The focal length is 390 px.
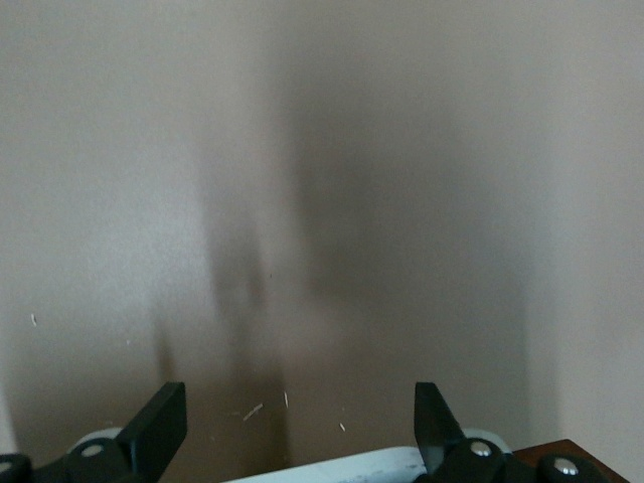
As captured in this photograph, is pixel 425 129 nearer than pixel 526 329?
Yes

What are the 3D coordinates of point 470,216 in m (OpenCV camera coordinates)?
(0.105, -0.021, 0.282)

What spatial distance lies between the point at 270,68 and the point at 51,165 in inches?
5.72

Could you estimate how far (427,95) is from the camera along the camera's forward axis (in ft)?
0.877

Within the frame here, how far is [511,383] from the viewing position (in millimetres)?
302

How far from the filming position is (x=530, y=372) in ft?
0.997

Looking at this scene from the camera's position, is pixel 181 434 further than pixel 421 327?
No

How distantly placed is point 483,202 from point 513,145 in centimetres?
4.7

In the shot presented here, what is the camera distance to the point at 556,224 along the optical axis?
0.965 feet

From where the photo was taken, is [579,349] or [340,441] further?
[579,349]

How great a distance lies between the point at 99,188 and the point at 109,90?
0.060 meters

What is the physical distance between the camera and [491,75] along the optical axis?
0.274 m

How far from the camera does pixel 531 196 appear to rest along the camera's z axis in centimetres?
28.8

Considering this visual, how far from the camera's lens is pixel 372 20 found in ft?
0.839

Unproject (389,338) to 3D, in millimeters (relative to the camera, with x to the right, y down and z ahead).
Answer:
(47, 67, 282)

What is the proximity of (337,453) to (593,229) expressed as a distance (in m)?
0.258

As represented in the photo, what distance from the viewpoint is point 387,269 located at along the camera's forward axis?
27.6 cm

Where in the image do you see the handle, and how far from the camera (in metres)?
(342, 468), 0.134 metres
